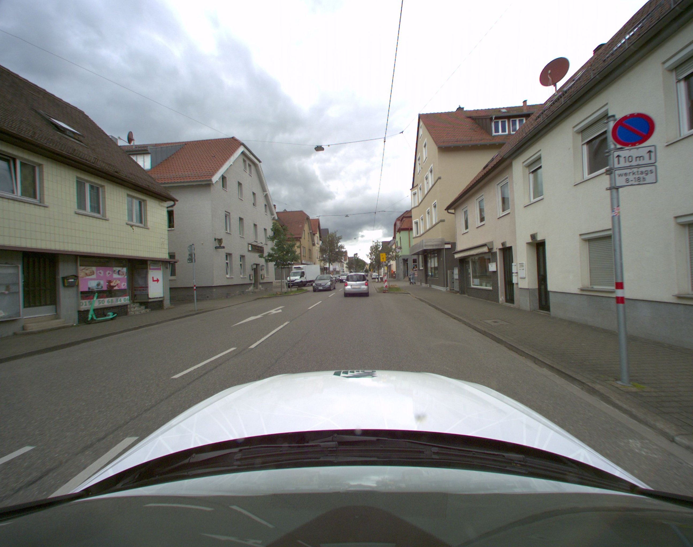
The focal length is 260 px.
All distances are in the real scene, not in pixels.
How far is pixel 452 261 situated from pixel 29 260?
1997 centimetres

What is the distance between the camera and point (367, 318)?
8447 millimetres

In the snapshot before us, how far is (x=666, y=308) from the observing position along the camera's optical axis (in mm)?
4460

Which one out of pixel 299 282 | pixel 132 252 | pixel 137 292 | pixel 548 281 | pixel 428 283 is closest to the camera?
pixel 548 281

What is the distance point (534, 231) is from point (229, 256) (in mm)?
19074

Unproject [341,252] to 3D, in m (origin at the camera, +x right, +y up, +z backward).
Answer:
(-1.67, 3.41, -46.00)

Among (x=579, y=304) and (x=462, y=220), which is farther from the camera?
(x=462, y=220)

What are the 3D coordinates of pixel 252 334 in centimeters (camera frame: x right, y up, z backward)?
(-249, -156, -655)

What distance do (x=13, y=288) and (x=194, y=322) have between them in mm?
4863

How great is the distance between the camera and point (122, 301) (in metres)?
11.1

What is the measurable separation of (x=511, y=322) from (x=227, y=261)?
62.9 feet

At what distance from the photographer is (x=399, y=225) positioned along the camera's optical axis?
42.9 m

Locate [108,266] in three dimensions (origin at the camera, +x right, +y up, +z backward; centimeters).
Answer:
(-991, 23, -1059)

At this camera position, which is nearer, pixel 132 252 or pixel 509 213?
pixel 509 213

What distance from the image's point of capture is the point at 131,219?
40.0ft

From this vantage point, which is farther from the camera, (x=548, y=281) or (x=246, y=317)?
(x=246, y=317)

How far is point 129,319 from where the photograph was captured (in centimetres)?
1008

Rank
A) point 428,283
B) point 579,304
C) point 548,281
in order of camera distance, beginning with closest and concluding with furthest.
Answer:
point 579,304 → point 548,281 → point 428,283

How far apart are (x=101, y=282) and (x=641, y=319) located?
1632 cm

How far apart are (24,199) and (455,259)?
19827 millimetres

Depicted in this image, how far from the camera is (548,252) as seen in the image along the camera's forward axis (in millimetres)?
7263

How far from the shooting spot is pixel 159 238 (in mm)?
13365

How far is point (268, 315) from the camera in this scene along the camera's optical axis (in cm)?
982
